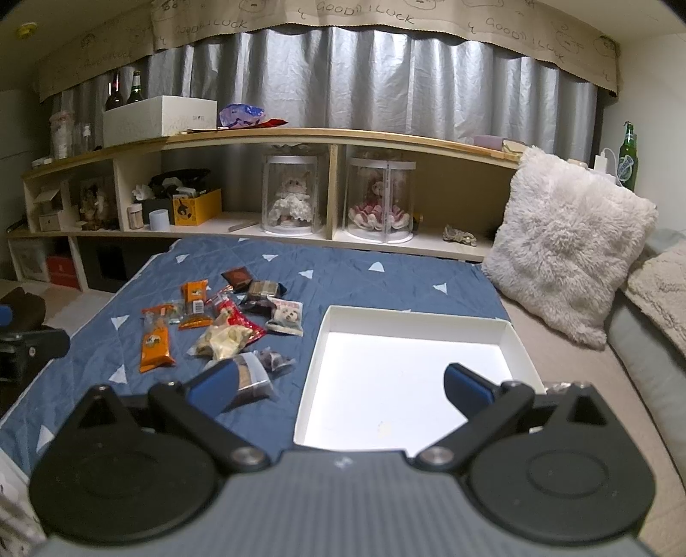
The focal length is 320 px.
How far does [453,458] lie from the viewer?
0.184ft

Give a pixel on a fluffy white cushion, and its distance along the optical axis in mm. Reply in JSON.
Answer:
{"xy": [566, 253], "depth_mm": 542}

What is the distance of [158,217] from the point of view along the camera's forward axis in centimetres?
85.8

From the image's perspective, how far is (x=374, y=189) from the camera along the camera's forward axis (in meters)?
0.840

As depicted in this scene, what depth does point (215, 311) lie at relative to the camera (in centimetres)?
52.6

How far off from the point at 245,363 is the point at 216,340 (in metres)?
0.062

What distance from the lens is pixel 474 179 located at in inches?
37.28

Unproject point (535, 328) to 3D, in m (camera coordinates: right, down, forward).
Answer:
(0.413, 0.077, 0.595)

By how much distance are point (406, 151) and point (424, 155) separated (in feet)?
0.667

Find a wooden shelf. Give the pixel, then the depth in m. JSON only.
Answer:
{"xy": [300, 137], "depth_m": 0.704}

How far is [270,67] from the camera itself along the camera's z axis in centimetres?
86.8

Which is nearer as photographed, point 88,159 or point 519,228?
point 519,228

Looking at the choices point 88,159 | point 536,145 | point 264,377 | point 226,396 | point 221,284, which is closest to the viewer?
point 226,396

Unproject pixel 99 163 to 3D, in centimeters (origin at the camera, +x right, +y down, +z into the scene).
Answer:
(-103.5, -55.2, 98.0)

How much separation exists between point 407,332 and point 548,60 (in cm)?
107.8

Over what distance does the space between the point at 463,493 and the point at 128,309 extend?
0.631 meters

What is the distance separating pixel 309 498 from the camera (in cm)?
4.6

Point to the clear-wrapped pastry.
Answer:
(253, 377)

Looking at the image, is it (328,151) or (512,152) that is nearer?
(512,152)

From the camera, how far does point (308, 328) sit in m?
0.546
